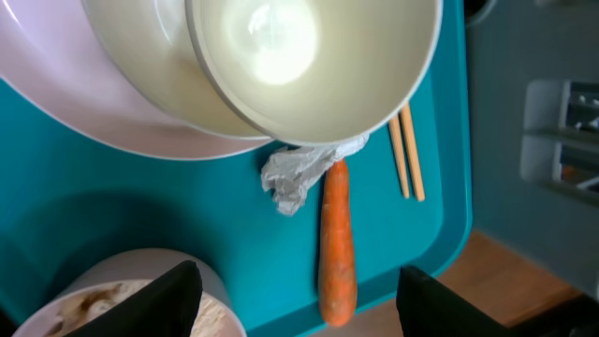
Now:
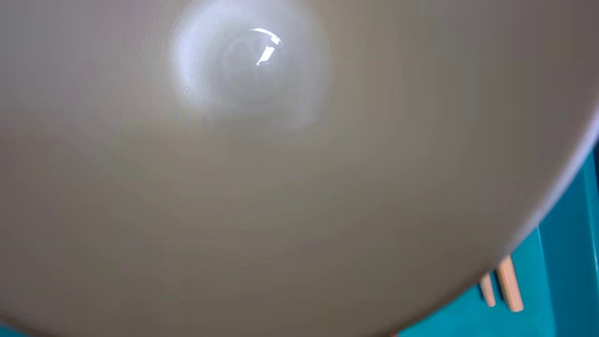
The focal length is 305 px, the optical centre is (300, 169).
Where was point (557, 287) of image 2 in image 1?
[445, 188]
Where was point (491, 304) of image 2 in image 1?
[406, 197]
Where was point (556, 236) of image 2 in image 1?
[447, 154]
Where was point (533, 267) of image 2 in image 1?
[433, 175]
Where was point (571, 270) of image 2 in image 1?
[453, 175]
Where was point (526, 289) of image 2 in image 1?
[428, 189]
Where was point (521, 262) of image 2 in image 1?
[426, 171]
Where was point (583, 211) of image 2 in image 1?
[461, 137]
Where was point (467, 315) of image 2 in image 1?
[392, 205]
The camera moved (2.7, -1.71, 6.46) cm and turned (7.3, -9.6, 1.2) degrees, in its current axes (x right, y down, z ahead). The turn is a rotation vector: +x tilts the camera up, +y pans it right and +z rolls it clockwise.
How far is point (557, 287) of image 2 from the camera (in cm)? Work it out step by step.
Match in image 1: (445, 188)
Lens distortion: small
With the camera's turn undone = (445, 188) rotated by (-7.3, 9.6, -1.2) degrees = (518, 228)
Disparity in y = 228 - 287 = -59 px
Pixels from centre = 228 - 169 = 59 px
Depth = (focal length * move down - pixels from centre * move ahead) / disparity = (305 * (-1.71) - 59 * 6.46) / (-59) = (-521.55 - 381.14) / (-59) = -902.69 / (-59) = 15.3 cm
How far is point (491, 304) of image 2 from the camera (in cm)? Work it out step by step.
Match in image 1: (406, 197)
Lens distortion: small
With the camera's turn undone = (406, 197) rotated by (-7.3, 9.6, -1.2) degrees = (472, 238)
Disparity in y = 238 - 304 = -66 px
Pixels from centre = 238 - 169 = 69 px
Depth = (focal length * move down - pixels from centre * move ahead) / disparity = (305 * (-1.71) - 69 * 6.46) / (-66) = (-521.55 - 445.74) / (-66) = -967.29 / (-66) = 14.7 cm
